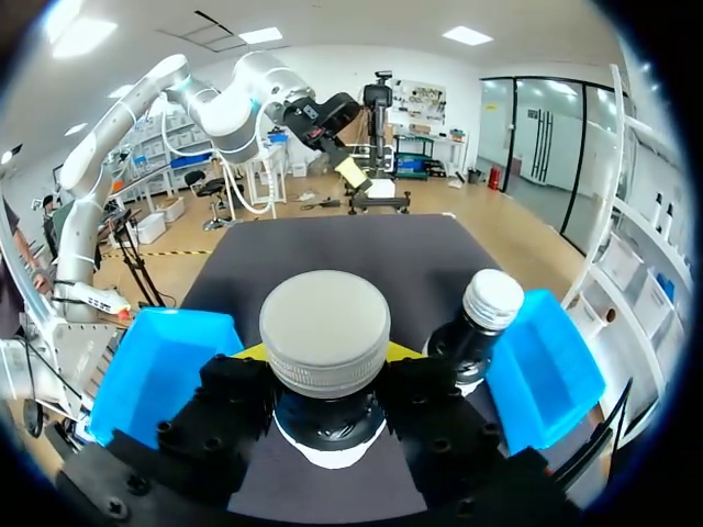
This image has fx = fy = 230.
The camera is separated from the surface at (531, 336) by 280 mm.
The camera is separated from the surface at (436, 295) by 391 mm.
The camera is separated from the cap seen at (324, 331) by 81 mm.
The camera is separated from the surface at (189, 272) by 1639 mm.
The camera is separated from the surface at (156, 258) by 1810 mm.
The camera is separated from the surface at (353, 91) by 3322 mm.
